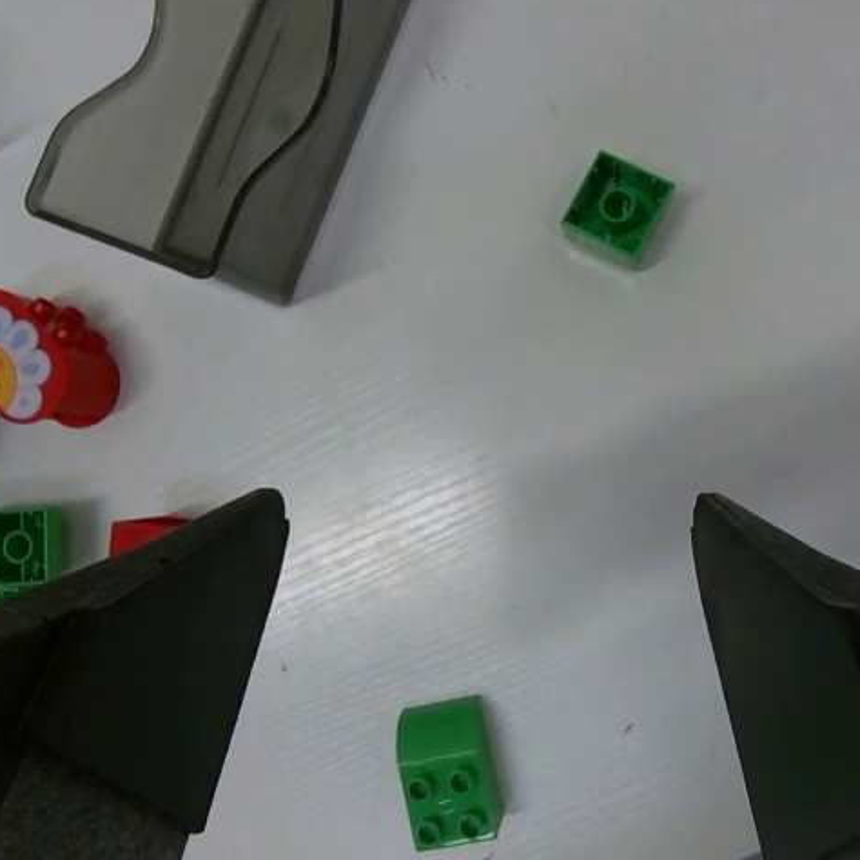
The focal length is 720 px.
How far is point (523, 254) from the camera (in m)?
0.290
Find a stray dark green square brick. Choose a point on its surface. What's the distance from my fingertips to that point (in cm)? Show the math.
Where the fingertips would meet: at (485, 511), depth ~ 14.9 cm
Stray dark green square brick: at (619, 205), depth ~ 27.3 cm
Forward = object depth - fingertip depth = 27.3 - 14.9 = 12.4 cm
Right of the fingertips ~ 4.7 cm
Down from the fingertips ~ -10.1 cm
Total distance = sqrt(forward**2 + right**2 + down**2) = sqrt(12.4**2 + 4.7**2 + (-10.1)**2) = 16.7 cm
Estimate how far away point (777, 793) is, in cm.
10.2
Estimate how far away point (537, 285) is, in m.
0.288
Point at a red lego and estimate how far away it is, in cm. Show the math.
Pixel: (28, 352)
Opposite edges: (28, 421), (40, 298)
Size in pixels = sqrt((40 - 28)**2 + (421 - 298)**2) = 124 px
Real size ~ 5.1 cm
Depth = focal length * real size / size in pixels = 720 * 5.1 / 124 = 29.6 cm
